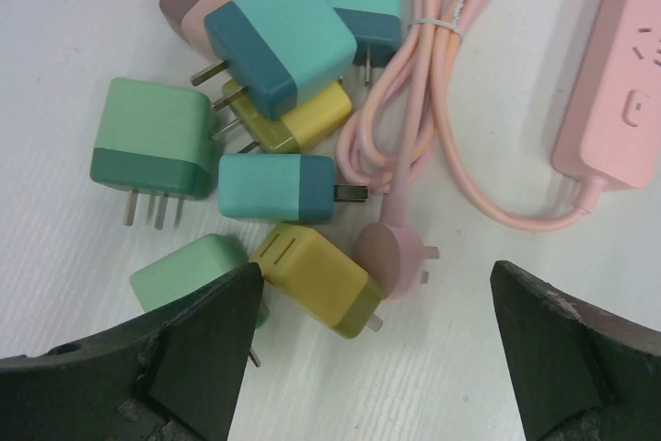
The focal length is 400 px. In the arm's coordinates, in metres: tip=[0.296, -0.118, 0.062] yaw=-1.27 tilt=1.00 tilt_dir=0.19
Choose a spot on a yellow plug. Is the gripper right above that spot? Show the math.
Yellow plug: pixel (306, 266)
Where the gripper would land: (371, 270)
Error right in the image ≈ -0.027 m
Error up in the image ≈ 0.002 m
Image right, in the arm's axes = (cos(yaw), sin(yaw)) = (cos(-1.27), sin(-1.27)) = (0.296, -0.955)
Image up, in the arm's axes = (-sin(yaw), cos(yaw)) = (0.955, 0.296)
Move = error right × image right + error up × image up = -0.027 × (0.296, -0.955) + 0.002 × (0.955, 0.296) = (-0.006, 0.026) m
Goal = tip + move = (0.296, -0.118) + (-0.006, 0.026) = (0.290, -0.092) m
Length of the move = √((-0.006)² + 0.026²) = 0.027 m
Lined up (within 0.02 m)? 0.027 ≥ 0.02, so no
